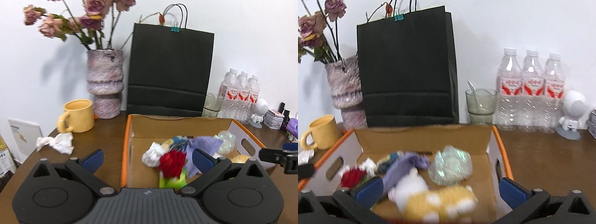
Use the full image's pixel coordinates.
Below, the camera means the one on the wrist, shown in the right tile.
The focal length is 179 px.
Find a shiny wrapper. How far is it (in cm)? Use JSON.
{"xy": [451, 164], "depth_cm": 28.2}
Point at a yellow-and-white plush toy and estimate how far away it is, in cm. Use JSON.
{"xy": [439, 201], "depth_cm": 21.6}
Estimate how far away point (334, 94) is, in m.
0.456
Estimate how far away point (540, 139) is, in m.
0.428
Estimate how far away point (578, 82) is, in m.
0.399
